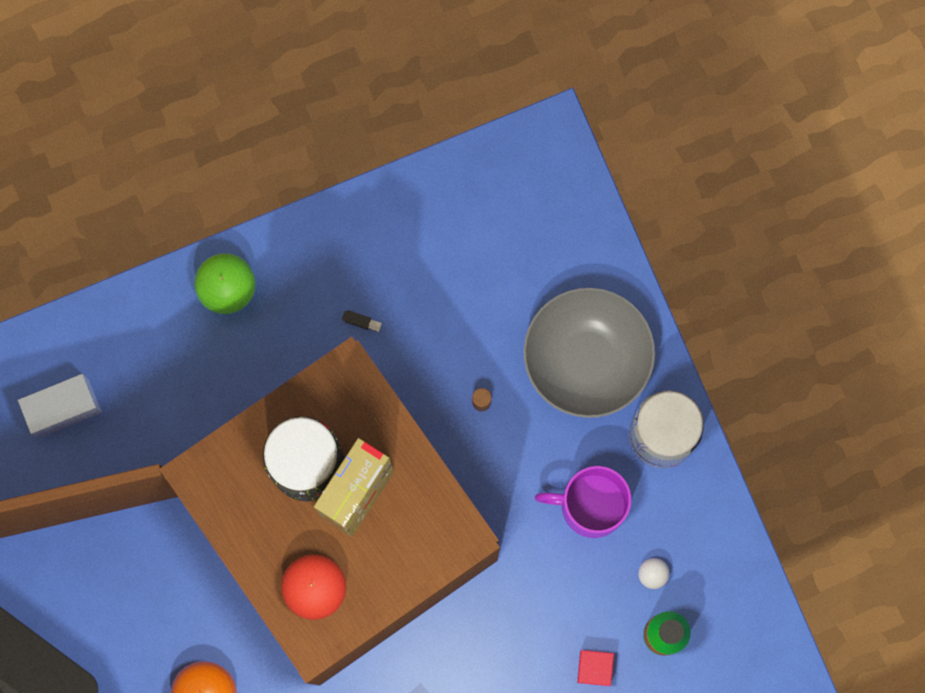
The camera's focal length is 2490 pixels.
Q: which of the box located at <354, 487> and the mug located at <593, 501> does the camera see from farther away
Options: the mug | the box
A: the mug
Q: depth of point <71, 390>
Options: 1.61 m | 3.22 m
A: 3.22 m
Q: Let me know the depth of the bowl located at <589, 353>.
Options: 6.75 m | 3.27 m
A: 3.27 m
Q: Is it the case that point <722, 116> is closer to the camera than point <220, 552>?
Options: Yes | No
A: No
Q: Work out whether point <196, 5> or the cylinder located at <482, 400> is the more distant one.
Options: point <196, 5> | the cylinder located at <482, 400>
A: point <196, 5>
Q: please estimate depth for point <203, 326>
Options: 5.73 m | 3.29 m | 9.98 m
A: 3.29 m
Q: Taking depth into account, what's the distance between the box located at <354, 487> and the mug located at <593, 501>?
Options: 0.90 m | 0.54 m | 0.32 m
A: 0.54 m
